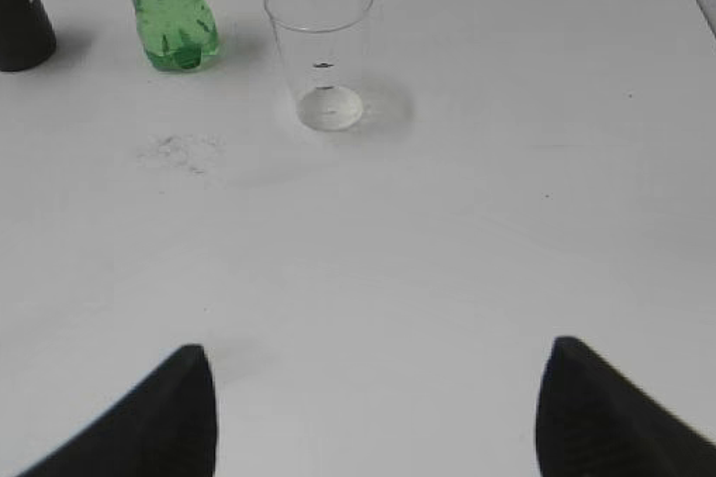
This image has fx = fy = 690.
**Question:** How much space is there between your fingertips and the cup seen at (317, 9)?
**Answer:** About 42.5 cm from the cup seen at (317, 9).

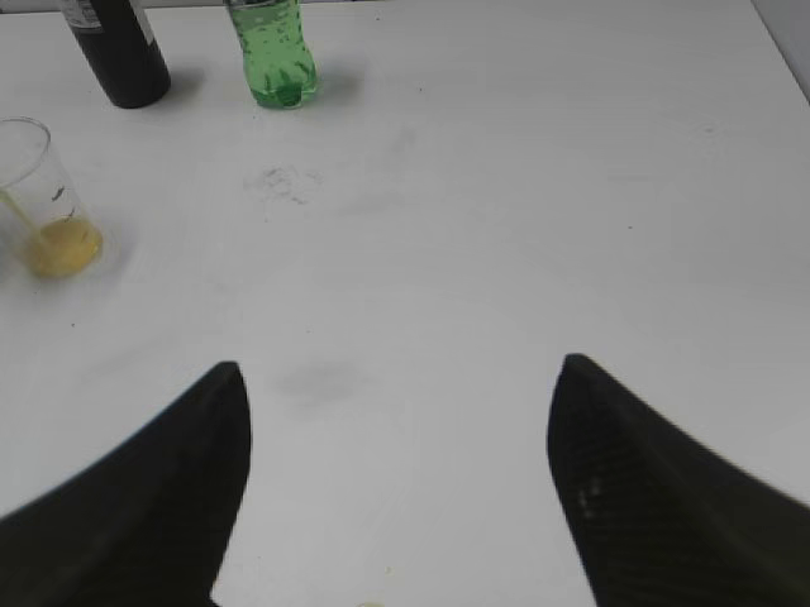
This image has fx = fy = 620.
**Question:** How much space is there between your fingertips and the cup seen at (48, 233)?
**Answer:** About 38.4 cm from the cup seen at (48, 233).

